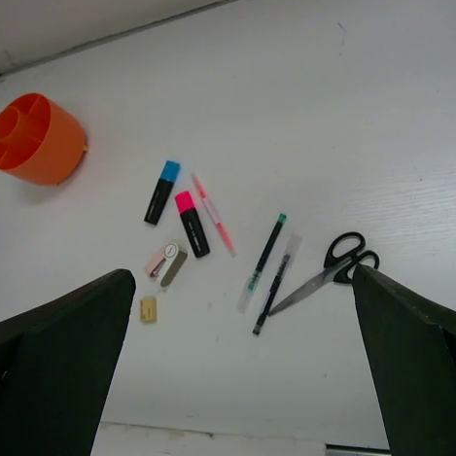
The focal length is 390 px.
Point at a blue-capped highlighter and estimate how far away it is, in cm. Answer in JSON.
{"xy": [163, 188], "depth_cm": 60.4}
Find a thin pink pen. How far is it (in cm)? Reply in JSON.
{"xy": [211, 210], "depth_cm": 57.6}
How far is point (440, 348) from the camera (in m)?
0.079
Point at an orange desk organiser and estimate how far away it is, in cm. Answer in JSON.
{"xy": [36, 142], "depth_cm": 63.8}
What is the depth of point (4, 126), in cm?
65.1
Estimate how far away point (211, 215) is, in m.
0.573
